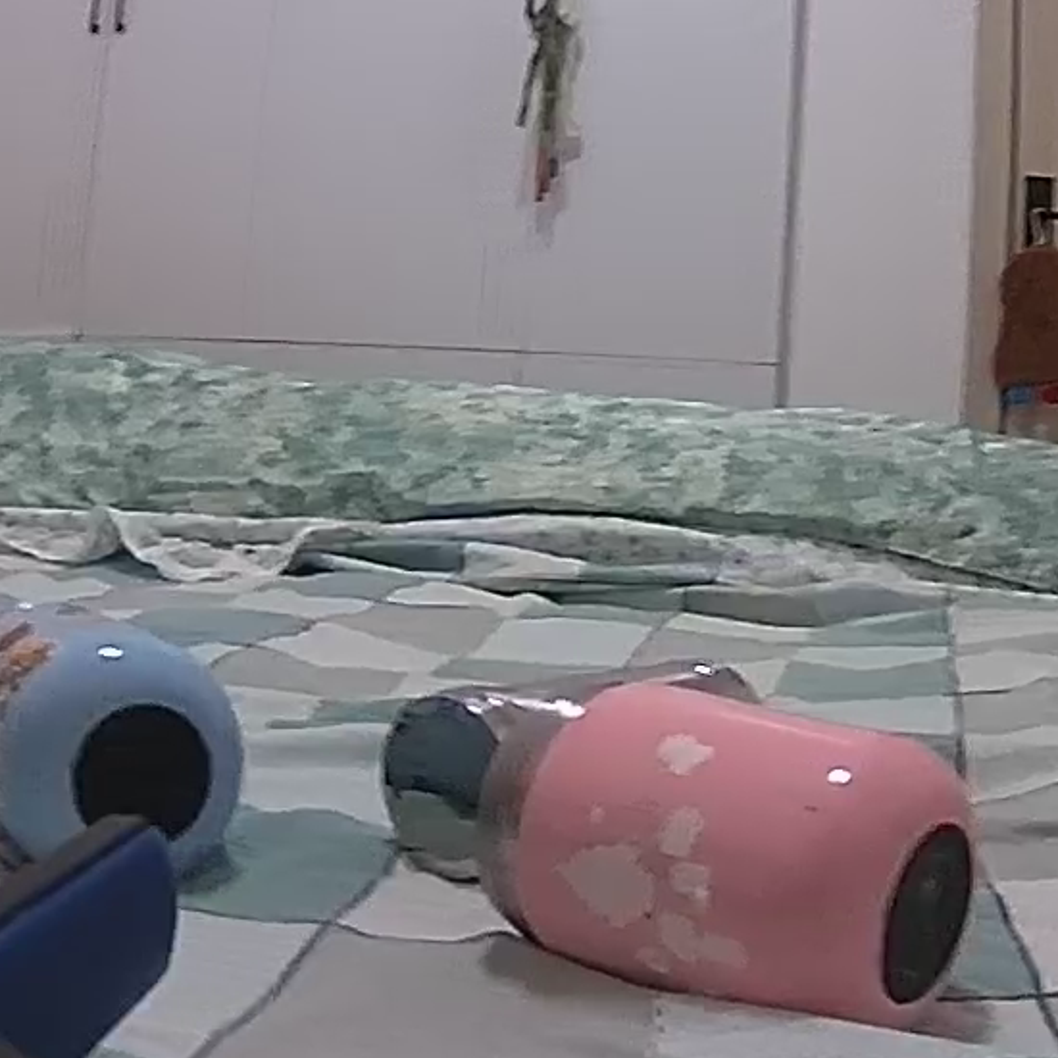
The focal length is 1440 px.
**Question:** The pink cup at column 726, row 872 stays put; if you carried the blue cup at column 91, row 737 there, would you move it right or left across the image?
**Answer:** Right

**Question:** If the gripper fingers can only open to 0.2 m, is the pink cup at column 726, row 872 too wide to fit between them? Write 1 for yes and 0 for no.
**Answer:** 0

